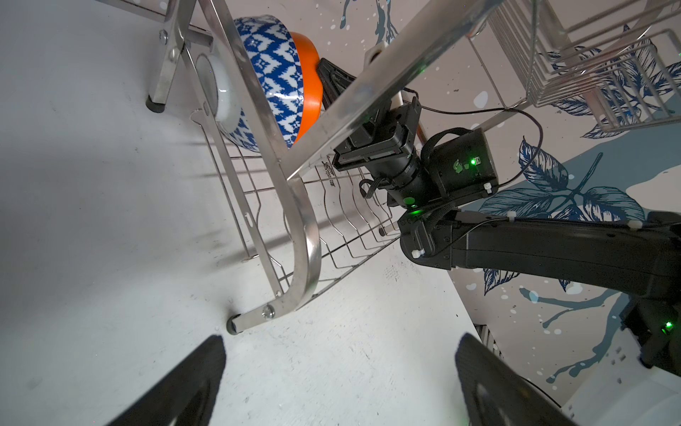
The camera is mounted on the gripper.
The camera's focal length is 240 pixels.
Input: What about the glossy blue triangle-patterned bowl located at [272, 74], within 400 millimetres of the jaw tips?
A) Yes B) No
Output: A
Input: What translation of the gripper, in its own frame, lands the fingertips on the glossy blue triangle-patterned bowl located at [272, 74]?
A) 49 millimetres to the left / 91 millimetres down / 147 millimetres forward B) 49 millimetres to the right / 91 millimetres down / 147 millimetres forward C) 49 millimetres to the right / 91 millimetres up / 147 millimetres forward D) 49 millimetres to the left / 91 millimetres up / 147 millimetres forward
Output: D
